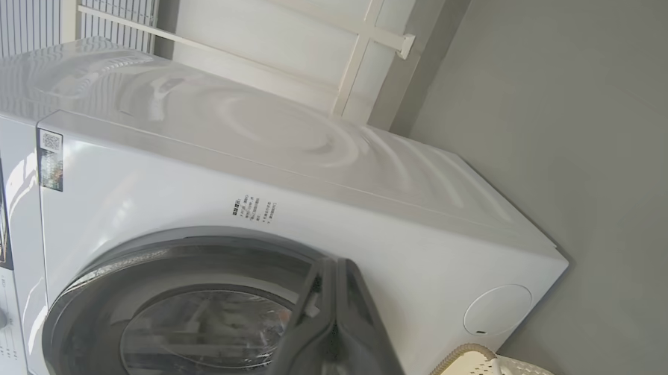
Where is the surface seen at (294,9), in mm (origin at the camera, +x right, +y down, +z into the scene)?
(-133, -571, 1259)

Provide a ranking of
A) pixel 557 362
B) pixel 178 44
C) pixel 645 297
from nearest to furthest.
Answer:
pixel 645 297 → pixel 557 362 → pixel 178 44

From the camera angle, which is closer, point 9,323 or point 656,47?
point 9,323

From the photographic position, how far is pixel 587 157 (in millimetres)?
594

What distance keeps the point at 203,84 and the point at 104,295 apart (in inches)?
17.22

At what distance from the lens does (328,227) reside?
45.4 cm

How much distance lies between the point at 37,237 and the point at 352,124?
65.5cm

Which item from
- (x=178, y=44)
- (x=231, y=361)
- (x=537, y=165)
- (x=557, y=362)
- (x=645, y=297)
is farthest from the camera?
(x=178, y=44)

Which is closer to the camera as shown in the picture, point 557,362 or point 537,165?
point 557,362

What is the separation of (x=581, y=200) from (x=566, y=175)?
0.057 m

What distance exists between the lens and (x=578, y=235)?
560 millimetres

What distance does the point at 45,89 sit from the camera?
43.7 cm

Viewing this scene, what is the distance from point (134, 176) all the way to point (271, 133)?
24.0 centimetres

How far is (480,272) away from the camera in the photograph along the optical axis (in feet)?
1.696

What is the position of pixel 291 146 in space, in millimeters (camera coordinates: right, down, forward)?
(-67, -62, 566)

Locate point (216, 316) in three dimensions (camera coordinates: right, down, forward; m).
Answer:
(-0.178, 0.192, 0.520)

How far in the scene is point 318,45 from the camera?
1.320 meters

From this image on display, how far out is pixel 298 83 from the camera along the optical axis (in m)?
1.374

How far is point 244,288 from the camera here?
18.06 inches

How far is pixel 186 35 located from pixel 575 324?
133.9 centimetres

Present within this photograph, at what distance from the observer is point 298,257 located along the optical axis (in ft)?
1.401

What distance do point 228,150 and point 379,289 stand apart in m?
0.277

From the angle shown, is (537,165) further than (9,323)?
Yes
